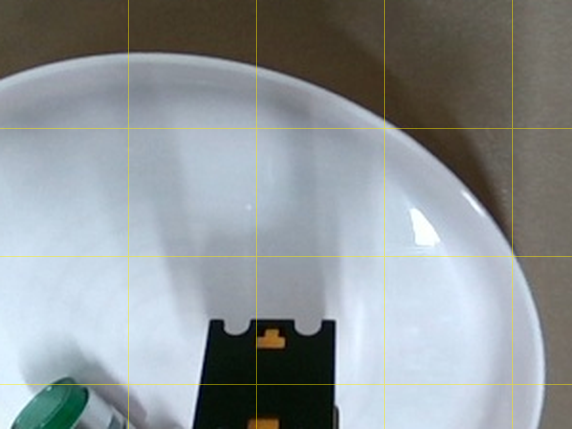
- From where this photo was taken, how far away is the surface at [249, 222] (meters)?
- 0.179 m.
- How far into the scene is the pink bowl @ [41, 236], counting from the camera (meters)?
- 0.185 m.
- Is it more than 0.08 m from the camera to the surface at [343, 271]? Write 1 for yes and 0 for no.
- 1
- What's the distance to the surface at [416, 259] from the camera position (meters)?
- 0.179 m.
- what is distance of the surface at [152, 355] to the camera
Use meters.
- 0.203 m.
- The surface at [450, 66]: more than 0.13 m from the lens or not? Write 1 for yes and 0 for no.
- 1
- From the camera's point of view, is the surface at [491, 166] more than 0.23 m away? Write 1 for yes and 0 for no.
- 0
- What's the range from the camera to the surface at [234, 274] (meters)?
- 0.188 m.
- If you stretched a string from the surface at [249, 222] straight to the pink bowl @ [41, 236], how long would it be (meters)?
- 0.052 m.
